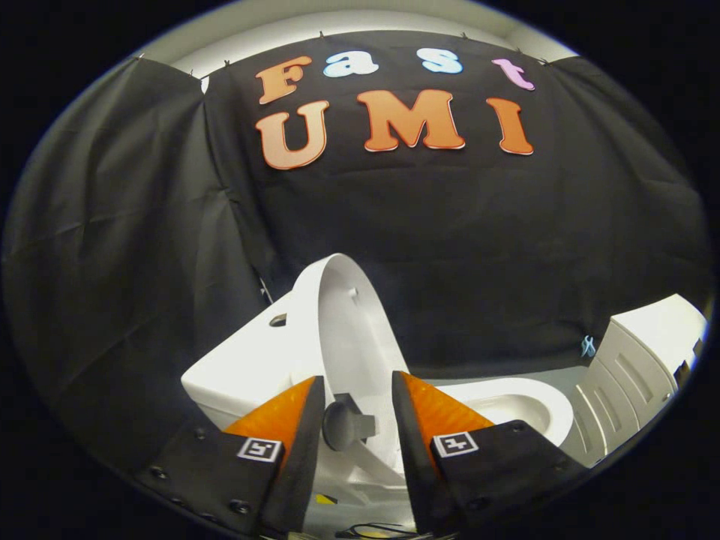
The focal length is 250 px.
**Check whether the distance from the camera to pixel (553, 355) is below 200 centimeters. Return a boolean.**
true

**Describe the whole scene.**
A wide-angle view shows a gripper with orange and black fingers in front of a white toilet. Dark cloth hangs behind it, with colorful letters spelling "Fast UMI" near the top. A white object with slatted or stepped panels stands on the right.

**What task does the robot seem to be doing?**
It seems to be raising or lowering the lid of a white toilet.

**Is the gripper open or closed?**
It is open.

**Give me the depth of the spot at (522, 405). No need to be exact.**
approximately 47 centimeters

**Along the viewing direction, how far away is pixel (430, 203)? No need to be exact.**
approximately 91 centimeters

